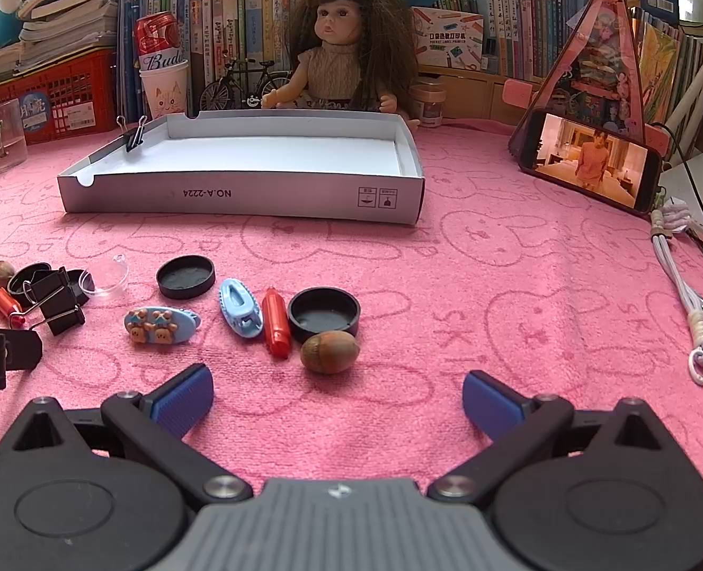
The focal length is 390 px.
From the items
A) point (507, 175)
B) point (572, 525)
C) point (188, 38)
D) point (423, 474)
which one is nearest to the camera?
point (572, 525)

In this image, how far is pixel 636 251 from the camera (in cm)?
27.9

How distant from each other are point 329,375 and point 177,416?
0.075 meters

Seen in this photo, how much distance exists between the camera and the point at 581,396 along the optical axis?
0.157 meters

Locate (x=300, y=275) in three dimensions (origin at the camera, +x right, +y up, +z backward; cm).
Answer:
(-2.9, 0.6, -22.6)

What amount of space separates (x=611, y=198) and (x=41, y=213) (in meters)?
0.584

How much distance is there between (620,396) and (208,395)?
7.36 inches

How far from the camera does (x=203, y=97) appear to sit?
0.572m

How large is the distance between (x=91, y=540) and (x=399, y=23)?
1.791 ft

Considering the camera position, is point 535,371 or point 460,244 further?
point 460,244

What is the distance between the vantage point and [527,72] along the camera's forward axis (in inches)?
21.92

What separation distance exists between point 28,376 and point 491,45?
2.275ft

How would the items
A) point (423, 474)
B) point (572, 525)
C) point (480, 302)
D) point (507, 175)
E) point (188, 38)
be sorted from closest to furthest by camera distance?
point (572, 525) → point (423, 474) → point (480, 302) → point (507, 175) → point (188, 38)

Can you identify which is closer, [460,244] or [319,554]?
[319,554]

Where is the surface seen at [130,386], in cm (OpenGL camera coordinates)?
(-9.6, -4.5, -15.0)

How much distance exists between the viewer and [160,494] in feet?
0.164

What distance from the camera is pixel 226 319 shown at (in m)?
0.182

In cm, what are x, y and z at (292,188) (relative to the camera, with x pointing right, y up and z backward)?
(-4.0, 6.6, -26.4)

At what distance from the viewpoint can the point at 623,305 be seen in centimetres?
21.5

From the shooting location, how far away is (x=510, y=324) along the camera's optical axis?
0.654ft

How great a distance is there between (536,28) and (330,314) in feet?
2.127

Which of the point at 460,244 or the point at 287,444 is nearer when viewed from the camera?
the point at 287,444

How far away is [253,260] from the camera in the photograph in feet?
0.763
